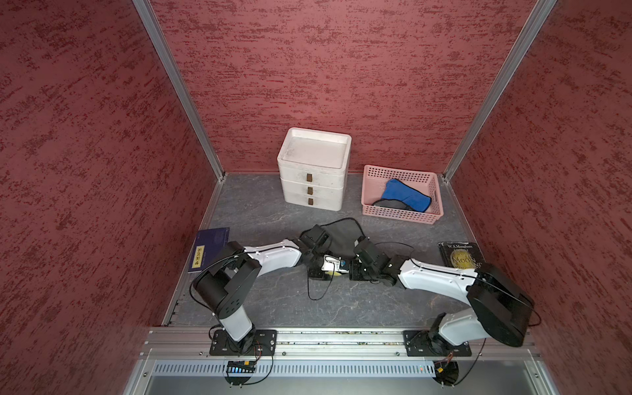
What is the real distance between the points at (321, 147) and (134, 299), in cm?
80.8
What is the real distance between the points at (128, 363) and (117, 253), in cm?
33.5
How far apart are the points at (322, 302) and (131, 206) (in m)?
0.670
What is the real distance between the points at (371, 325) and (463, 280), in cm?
42.7
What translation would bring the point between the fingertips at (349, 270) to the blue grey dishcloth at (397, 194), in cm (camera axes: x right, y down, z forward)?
25.6, -28.4, 26.1
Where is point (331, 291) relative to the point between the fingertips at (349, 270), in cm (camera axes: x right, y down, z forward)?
-6.5, 6.9, -1.8
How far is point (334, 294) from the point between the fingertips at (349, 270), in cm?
9.9
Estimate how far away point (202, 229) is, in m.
1.076
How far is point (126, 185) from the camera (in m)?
0.677
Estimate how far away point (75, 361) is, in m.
0.543
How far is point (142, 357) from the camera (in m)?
0.735
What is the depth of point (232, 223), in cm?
104.4
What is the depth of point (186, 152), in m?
0.984
